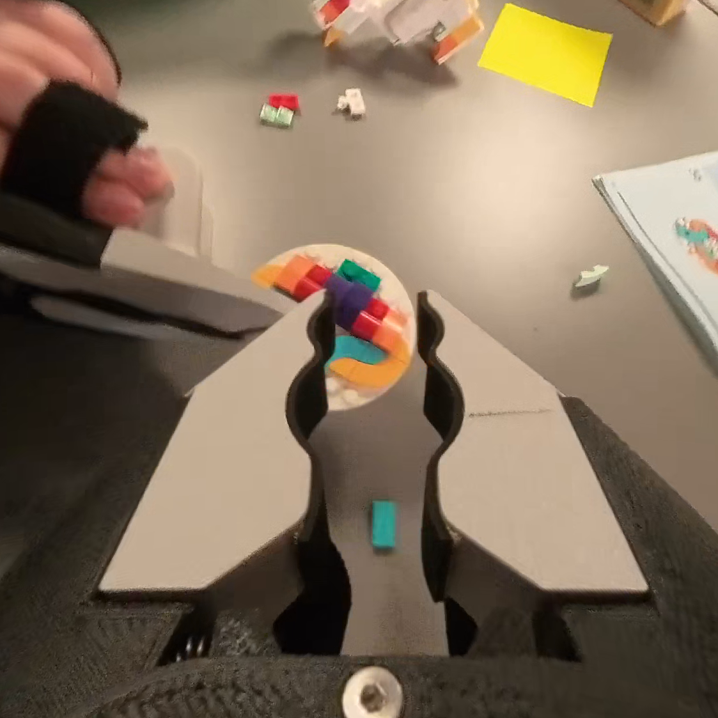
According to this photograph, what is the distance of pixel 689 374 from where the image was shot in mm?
240

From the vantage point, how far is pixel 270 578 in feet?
0.23

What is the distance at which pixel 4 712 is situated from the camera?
5.6 centimetres

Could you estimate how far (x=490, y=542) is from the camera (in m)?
0.07

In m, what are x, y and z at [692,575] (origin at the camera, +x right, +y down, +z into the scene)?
(0.042, 0.027, 0.064)

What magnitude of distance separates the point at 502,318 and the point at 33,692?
221 mm

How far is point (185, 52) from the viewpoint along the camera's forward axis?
0.30 metres

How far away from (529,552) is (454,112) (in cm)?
29.3

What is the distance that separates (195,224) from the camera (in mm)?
175

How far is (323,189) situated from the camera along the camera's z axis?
266mm

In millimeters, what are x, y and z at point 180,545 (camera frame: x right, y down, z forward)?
(-24, 25, 71)

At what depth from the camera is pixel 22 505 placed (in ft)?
0.62
